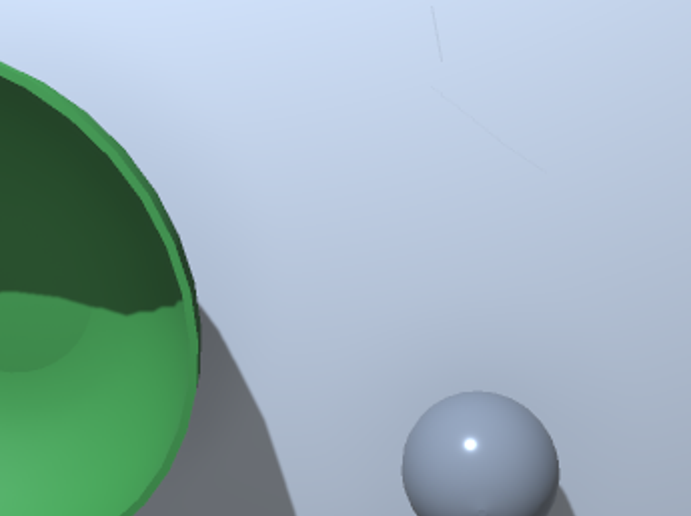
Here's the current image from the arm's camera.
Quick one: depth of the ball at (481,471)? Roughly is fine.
Estimated at 11 inches.
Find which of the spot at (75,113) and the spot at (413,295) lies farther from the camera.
I think the spot at (413,295).
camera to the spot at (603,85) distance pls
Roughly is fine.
The spot at (603,85) sits about 12 inches away.
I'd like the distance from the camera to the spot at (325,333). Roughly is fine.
Around 13 inches.
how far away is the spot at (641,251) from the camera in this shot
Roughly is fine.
Maybe 12 inches.
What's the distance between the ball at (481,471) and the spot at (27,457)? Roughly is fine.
About 7 inches apart.
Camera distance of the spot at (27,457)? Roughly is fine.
Roughly 14 inches.
